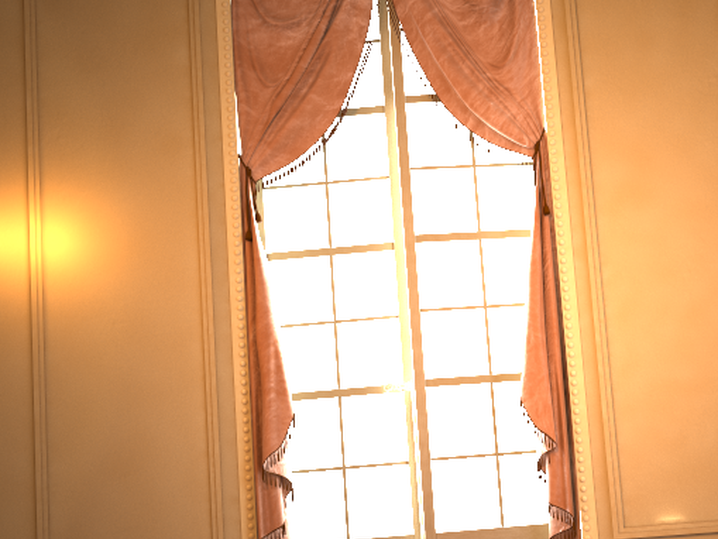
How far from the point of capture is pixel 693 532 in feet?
15.3

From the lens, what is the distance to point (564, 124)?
17.0 ft

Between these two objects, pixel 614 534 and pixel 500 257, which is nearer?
pixel 614 534

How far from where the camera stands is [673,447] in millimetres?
4779

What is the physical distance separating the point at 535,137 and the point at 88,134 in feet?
6.04

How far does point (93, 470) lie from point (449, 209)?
1.80 m

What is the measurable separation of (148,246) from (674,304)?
7.08 feet

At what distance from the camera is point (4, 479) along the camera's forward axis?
498 cm

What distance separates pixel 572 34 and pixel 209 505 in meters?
2.44

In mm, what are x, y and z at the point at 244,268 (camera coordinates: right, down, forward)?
(-468, -1, 5311)

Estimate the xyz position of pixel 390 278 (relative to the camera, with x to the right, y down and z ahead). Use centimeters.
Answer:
(14, 4, 548)

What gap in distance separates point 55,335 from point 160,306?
0.42m

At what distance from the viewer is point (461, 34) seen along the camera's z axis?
5.42 meters

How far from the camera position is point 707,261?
15.8ft

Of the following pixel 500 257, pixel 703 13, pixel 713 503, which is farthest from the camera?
pixel 500 257

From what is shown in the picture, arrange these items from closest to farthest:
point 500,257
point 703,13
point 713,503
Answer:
point 713,503 < point 703,13 < point 500,257

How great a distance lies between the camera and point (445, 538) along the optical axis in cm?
511

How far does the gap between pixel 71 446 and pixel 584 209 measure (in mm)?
2248

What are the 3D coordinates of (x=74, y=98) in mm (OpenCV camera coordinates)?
(-1155, -699, 5364)

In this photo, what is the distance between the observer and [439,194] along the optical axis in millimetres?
5420

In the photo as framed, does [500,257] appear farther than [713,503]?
Yes

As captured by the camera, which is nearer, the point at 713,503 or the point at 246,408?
the point at 713,503

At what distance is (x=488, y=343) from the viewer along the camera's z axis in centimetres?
529
